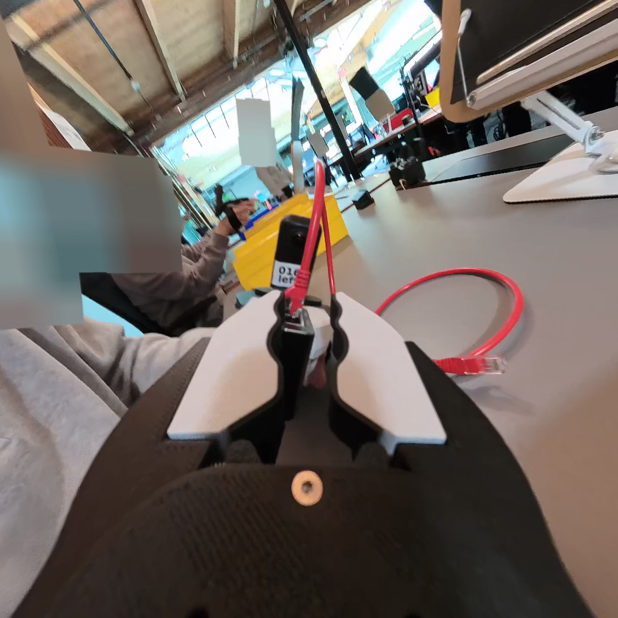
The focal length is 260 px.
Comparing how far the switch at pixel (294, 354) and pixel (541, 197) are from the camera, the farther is pixel (541, 197).
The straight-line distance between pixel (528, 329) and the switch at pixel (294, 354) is 18.5 cm.
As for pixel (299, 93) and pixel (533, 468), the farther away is pixel (299, 93).
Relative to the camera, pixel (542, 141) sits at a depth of 45.9 cm.
